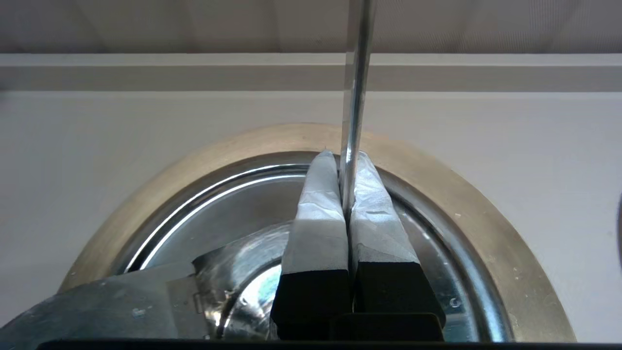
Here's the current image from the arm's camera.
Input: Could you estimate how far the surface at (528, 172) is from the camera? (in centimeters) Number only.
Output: 23.6
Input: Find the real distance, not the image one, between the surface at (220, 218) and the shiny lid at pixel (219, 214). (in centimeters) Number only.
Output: 0.4
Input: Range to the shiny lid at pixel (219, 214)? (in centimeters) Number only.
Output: 22.1
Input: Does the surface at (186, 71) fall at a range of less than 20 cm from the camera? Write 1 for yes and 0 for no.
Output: 0
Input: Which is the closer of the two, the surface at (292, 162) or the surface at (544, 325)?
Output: surface at (544, 325)
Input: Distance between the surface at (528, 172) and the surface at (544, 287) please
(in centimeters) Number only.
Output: 8.8
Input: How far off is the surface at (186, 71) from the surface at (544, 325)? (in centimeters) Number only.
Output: 31.6
